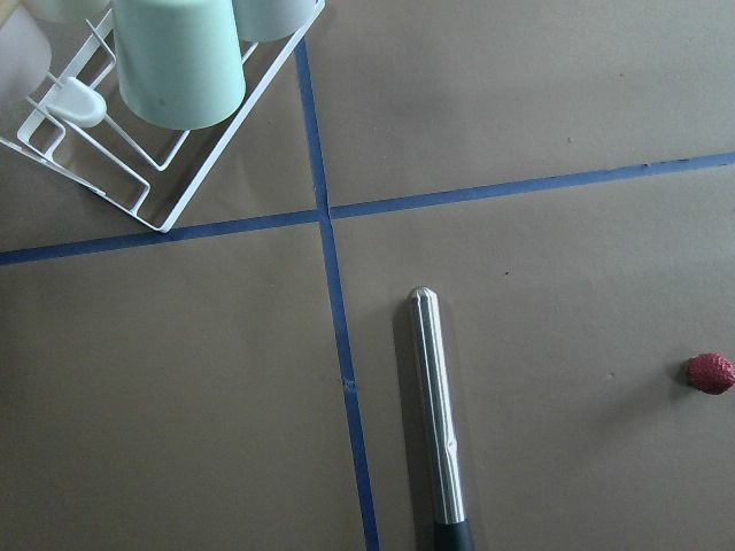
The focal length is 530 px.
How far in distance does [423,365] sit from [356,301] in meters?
0.070

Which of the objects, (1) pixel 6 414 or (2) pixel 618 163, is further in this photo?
(2) pixel 618 163

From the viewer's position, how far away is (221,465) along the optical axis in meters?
0.397

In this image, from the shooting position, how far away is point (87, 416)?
394 millimetres

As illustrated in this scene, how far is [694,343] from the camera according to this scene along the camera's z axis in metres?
0.423

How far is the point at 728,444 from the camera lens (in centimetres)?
41.9

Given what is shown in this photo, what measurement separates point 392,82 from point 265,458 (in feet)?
1.009

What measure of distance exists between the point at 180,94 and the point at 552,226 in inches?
11.32

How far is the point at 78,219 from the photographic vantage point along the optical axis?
404 mm

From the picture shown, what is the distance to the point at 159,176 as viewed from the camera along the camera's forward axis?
408 mm

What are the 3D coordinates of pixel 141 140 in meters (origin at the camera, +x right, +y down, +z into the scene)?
(-0.173, -0.105, 0.407)

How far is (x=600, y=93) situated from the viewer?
434mm

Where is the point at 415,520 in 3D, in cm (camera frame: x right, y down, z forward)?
(3.5, 18.2, 40.2)

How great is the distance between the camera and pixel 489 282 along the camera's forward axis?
41.8 centimetres

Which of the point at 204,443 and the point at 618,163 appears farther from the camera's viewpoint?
the point at 618,163

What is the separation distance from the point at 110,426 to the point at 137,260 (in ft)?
0.410

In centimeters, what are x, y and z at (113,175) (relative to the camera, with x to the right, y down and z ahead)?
(-19.4, -7.9, 40.6)

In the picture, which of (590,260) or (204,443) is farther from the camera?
(590,260)

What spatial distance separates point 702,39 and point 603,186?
154 millimetres

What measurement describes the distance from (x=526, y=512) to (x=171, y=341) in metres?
0.299

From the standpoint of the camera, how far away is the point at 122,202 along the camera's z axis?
15.94 inches
